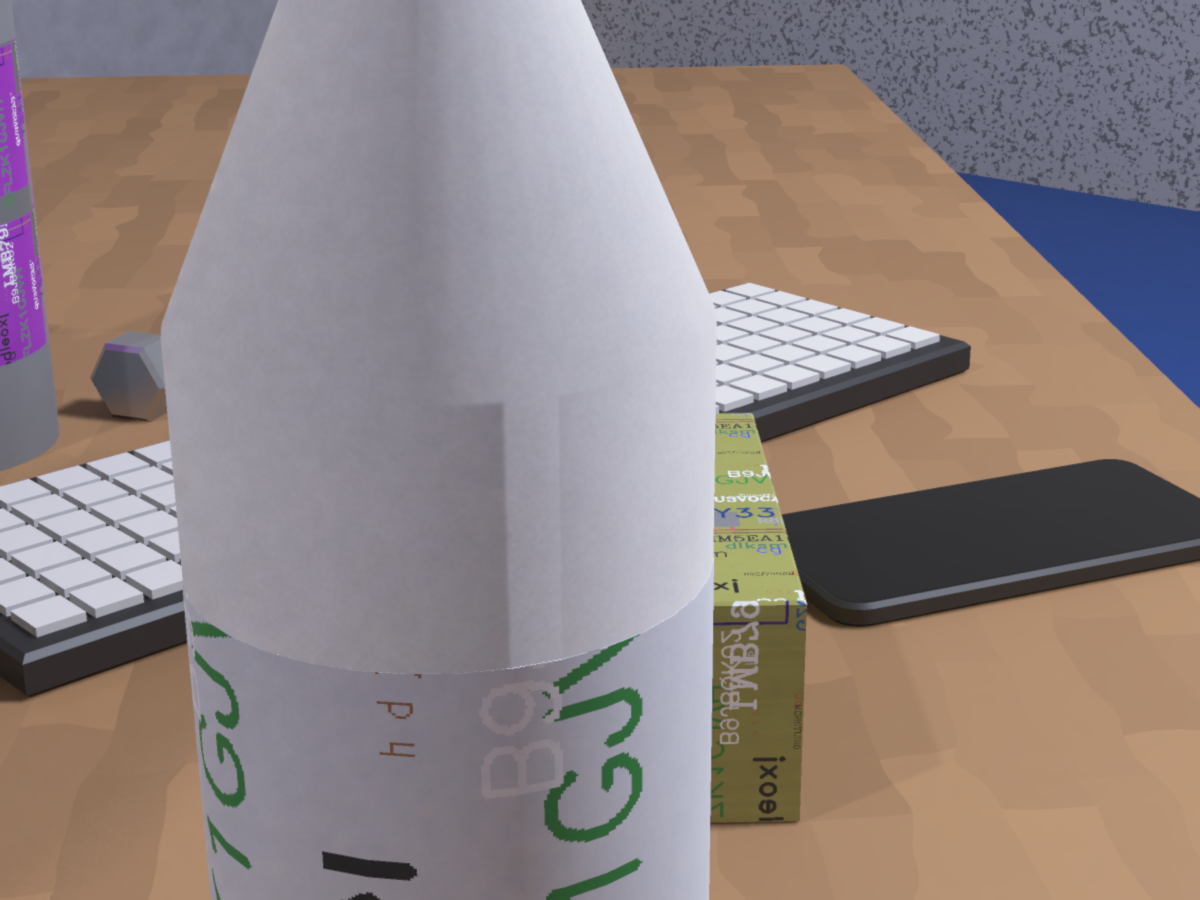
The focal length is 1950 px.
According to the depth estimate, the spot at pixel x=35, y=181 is 1187 mm from the camera.
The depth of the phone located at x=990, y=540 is 641 mm.
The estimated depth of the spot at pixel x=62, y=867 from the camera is 477 mm.
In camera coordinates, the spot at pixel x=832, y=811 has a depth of 499 mm.
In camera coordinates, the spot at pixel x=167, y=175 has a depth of 1200 mm.
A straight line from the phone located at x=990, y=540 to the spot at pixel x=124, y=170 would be 742 mm long.
